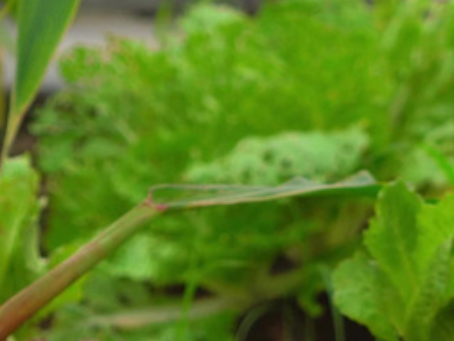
Depth estimate for the broad green leaf at (x=288, y=158), please. Roughly is fine. Reply in plain English. The camera sees the broad green leaf at (x=288, y=158) at a depth of 1.03 m.
